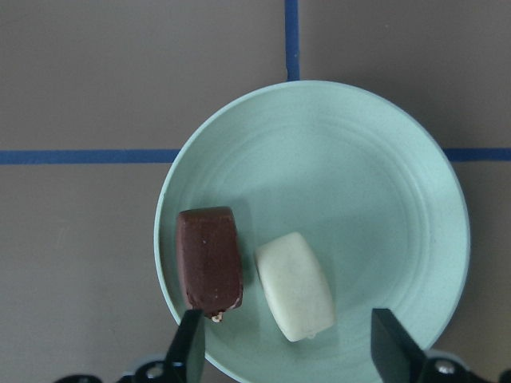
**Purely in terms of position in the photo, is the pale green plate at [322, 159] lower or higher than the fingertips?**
higher

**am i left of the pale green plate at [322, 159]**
yes

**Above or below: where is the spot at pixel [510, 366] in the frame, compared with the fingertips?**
below

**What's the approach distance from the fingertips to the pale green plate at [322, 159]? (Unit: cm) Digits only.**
10.3

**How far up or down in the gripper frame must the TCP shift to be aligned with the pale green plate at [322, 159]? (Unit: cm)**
7.0 up

